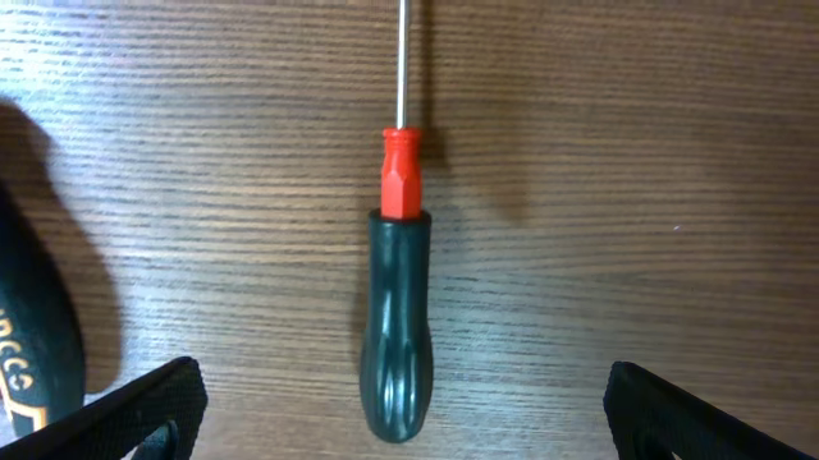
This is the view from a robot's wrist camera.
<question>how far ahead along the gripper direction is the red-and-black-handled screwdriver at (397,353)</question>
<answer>2.3 centimetres</answer>
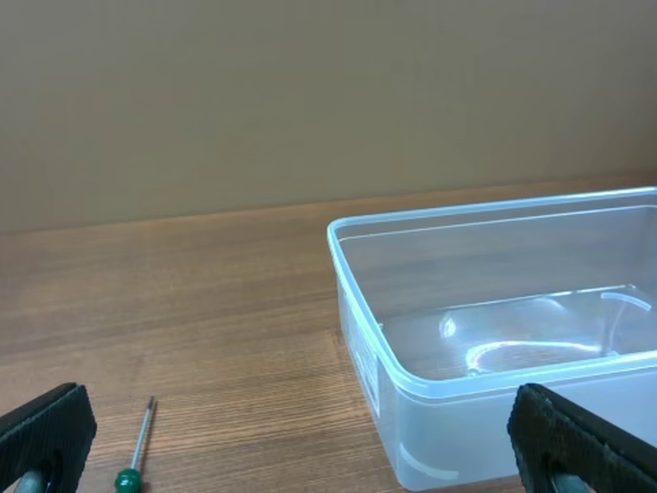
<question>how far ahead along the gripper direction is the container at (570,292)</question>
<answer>27.2 centimetres</answer>
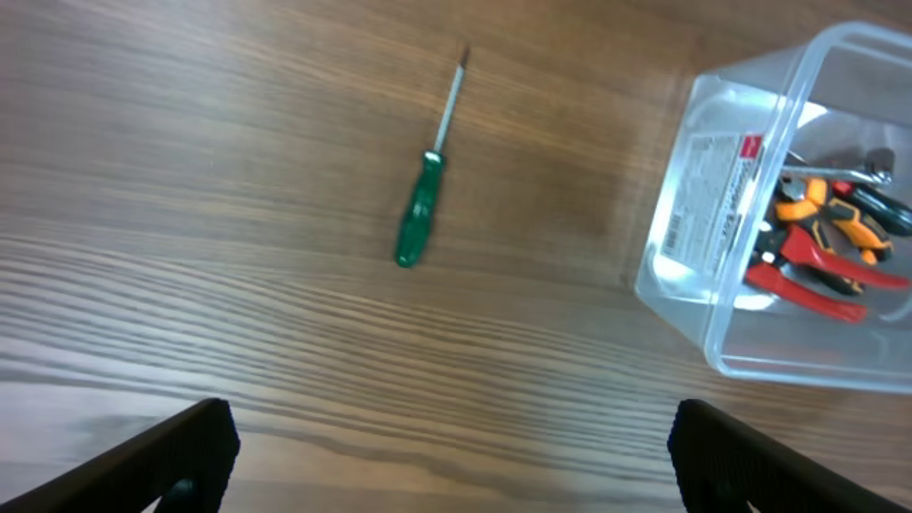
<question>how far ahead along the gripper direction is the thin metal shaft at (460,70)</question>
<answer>22.9 centimetres</answer>
